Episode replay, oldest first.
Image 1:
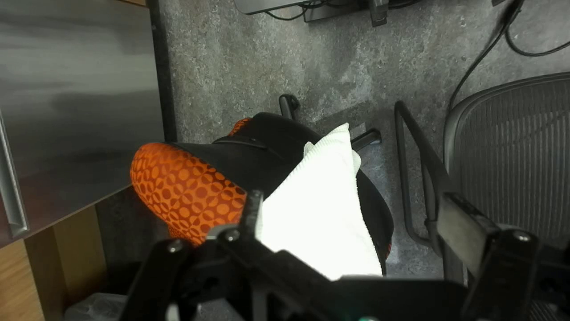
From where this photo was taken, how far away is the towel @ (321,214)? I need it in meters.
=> 0.396 m.
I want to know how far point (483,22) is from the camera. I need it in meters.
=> 1.041 m.
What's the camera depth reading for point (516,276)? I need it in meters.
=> Roughly 0.087 m from the viewpoint.
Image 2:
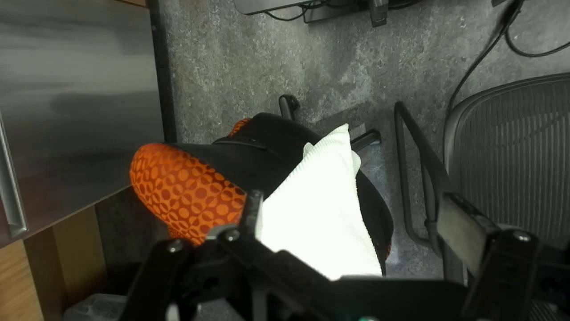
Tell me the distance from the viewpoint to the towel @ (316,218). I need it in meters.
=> I'd estimate 0.389 m.
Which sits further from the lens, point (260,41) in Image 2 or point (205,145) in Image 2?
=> Point (260,41) in Image 2 sits farther back.
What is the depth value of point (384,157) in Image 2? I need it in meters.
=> About 1.245 m.
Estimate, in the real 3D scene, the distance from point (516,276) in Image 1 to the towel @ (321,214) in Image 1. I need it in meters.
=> Just about 0.311 m.
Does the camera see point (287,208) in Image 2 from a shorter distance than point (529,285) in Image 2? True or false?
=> False.
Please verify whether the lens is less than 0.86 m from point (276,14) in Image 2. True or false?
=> False.
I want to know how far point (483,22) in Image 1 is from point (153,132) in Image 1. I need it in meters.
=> It comes to 1.214 m.
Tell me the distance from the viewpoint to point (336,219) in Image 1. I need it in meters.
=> It's about 0.402 m away.
